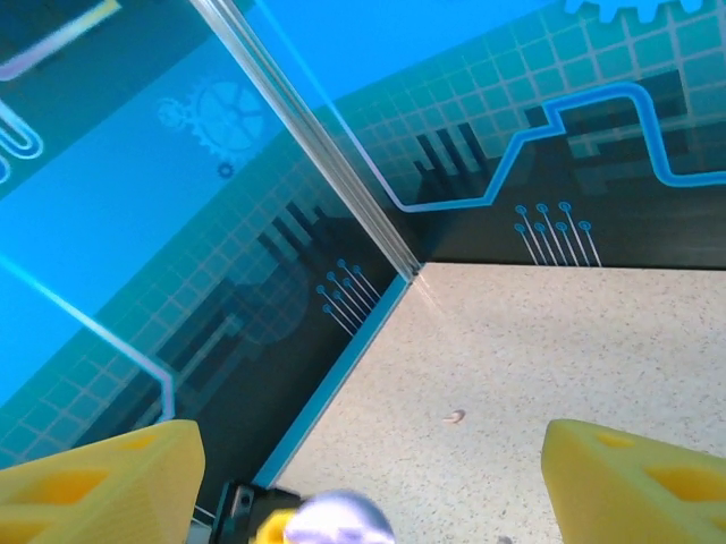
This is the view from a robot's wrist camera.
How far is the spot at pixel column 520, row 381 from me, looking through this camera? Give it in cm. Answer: It's about 64.4 cm away.
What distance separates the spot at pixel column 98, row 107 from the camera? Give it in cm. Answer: About 65.6 cm.
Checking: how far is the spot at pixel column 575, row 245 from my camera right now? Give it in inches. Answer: 27.9 in, roughly.
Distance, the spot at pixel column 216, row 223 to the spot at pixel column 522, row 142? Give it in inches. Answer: Straight line: 20.3 in.
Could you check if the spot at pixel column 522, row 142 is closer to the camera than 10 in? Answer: No
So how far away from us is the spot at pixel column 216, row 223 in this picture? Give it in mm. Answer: Maybe 777 mm.
